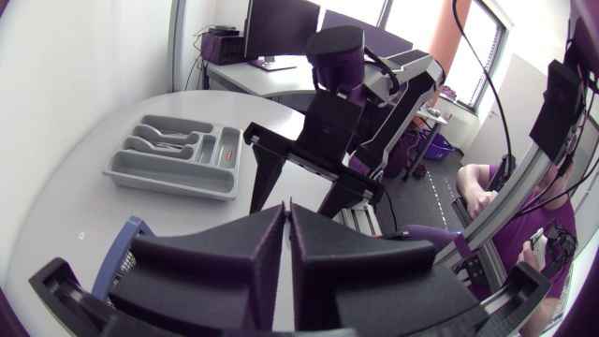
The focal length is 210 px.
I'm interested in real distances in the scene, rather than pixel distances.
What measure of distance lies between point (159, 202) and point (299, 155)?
0.391 meters

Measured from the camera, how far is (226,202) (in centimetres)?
47.4

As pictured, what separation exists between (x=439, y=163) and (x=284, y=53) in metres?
2.520

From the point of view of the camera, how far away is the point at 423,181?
2.022 meters

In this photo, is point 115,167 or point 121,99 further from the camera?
point 121,99

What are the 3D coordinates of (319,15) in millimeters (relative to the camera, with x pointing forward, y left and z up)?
(1425, -230, 1091)

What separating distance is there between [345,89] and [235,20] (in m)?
2.136

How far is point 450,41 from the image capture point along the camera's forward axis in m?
1.476

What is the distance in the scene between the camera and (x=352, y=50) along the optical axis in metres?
0.167

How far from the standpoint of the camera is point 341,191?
208 mm

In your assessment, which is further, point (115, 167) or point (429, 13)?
point (429, 13)

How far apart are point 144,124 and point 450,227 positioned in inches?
93.28

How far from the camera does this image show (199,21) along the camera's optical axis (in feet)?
4.687

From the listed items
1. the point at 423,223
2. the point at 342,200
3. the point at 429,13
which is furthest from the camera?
the point at 429,13

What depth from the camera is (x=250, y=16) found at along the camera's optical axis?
100.5 centimetres

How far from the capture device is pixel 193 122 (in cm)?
62.0

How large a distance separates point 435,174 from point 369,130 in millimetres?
1740

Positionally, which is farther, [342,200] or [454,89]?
[454,89]

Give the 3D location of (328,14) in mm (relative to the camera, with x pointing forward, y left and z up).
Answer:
(1432, -300, 1113)

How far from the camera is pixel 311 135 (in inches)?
8.18

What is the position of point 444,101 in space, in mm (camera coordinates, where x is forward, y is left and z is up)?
(2484, -2273, 758)

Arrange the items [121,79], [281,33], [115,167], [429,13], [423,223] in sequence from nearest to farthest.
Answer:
1. [115,167]
2. [121,79]
3. [281,33]
4. [423,223]
5. [429,13]

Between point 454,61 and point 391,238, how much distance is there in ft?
10.552
